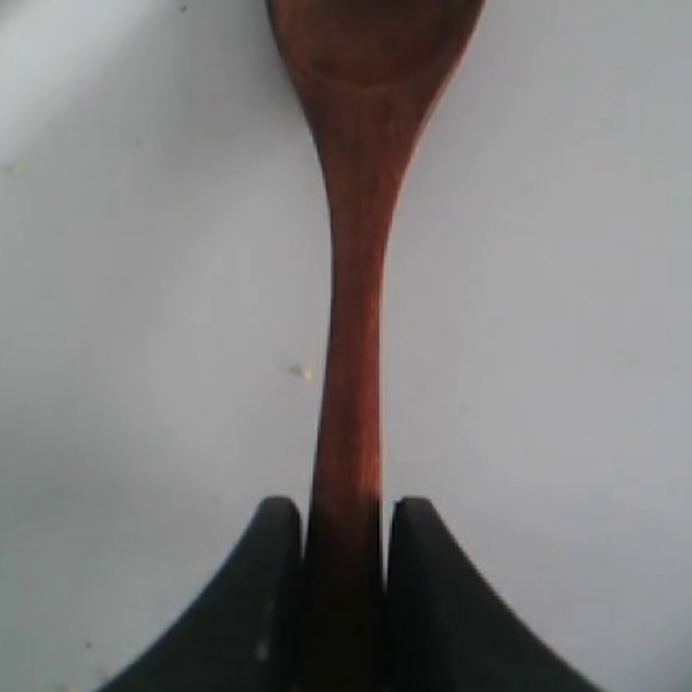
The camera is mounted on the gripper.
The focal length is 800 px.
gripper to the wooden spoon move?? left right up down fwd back 0.005 meters to the right, 0.071 meters up and 0.043 meters forward
